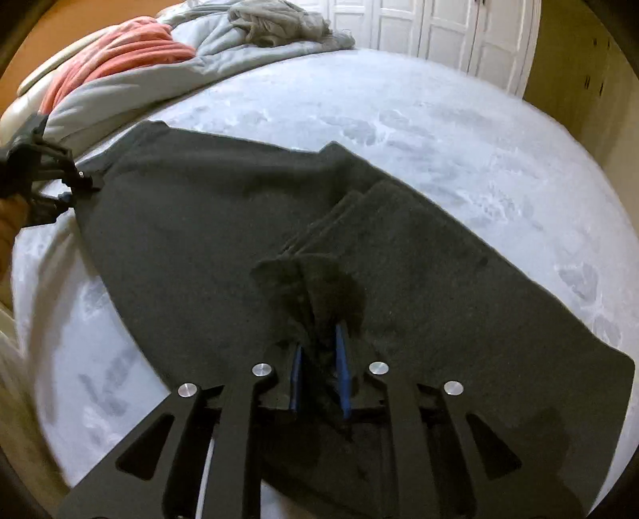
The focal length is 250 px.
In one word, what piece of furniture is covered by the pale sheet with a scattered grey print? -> Bed
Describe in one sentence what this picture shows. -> A gripper reaches over a large dark piece of fabric lying on a pale patterned bed, with a second gripper at the left and folded bedding behind.
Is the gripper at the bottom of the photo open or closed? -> Mostly closed
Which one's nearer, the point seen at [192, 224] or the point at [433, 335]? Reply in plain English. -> The point at [433, 335] is closer.
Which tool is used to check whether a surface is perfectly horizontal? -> A spirit level
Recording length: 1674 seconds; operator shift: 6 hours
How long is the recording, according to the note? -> The recording is 1674 seconds long.
